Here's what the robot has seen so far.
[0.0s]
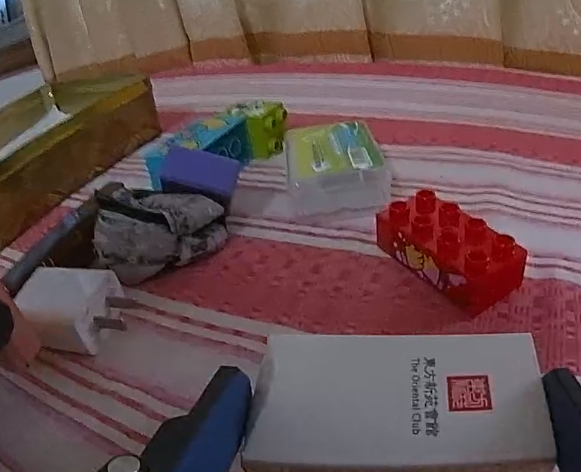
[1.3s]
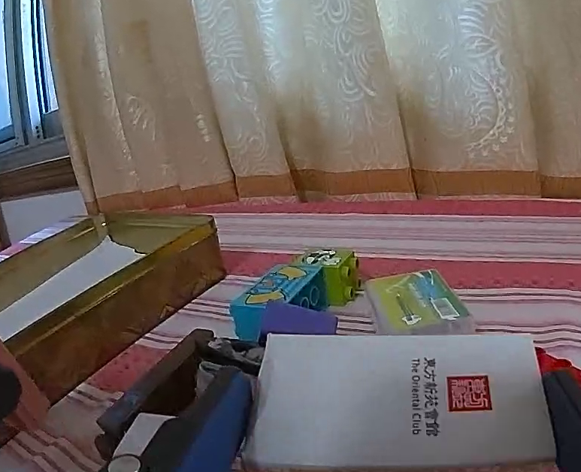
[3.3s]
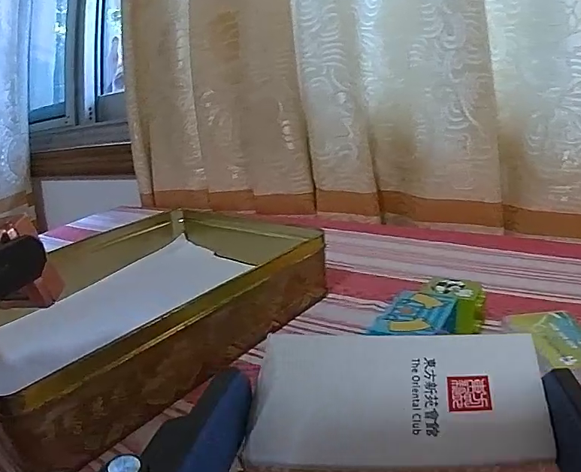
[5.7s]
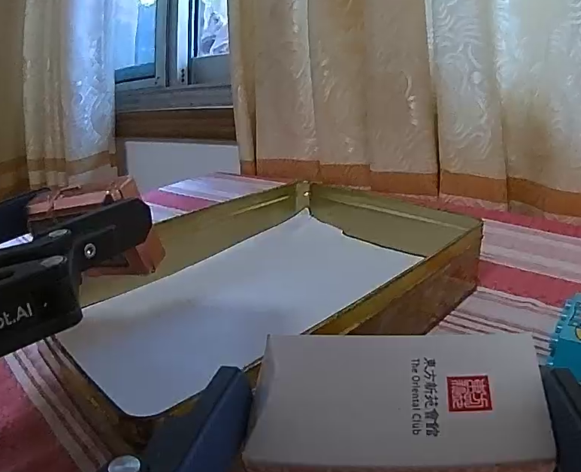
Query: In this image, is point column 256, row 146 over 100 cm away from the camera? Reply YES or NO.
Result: NO
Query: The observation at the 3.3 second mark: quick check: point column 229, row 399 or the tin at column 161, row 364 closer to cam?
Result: Point column 229, row 399
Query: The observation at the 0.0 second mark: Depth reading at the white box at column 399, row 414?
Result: 10.3 cm
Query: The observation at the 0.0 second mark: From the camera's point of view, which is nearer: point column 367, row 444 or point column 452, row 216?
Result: Point column 367, row 444
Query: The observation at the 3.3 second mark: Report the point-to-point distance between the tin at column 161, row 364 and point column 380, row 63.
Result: 47.4 cm
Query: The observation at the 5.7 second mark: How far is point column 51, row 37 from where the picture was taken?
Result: 90.0 cm
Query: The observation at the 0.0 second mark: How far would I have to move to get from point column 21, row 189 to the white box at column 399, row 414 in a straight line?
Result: 29.1 cm
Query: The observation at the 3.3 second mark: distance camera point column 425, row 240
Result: 51.4 cm
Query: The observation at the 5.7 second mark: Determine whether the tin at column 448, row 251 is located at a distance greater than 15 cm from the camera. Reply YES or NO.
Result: YES
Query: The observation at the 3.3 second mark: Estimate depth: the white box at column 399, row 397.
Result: 10.5 cm
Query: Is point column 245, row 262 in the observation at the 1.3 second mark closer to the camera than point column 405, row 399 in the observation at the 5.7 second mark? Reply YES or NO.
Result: NO
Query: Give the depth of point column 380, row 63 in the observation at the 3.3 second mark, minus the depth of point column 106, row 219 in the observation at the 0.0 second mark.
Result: 34.9 cm
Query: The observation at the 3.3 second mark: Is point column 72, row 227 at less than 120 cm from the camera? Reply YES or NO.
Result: YES
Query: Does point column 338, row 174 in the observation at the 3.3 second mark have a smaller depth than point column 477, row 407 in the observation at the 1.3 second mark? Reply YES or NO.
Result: NO
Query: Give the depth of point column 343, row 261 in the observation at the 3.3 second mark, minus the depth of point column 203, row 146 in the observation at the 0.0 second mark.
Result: 19.5 cm
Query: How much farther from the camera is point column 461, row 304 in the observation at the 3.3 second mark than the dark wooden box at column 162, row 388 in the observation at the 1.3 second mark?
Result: 6.1 cm
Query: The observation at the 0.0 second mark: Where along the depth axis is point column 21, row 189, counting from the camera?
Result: 28.3 cm
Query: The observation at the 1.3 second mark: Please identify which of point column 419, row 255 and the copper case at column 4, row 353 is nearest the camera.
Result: The copper case at column 4, row 353
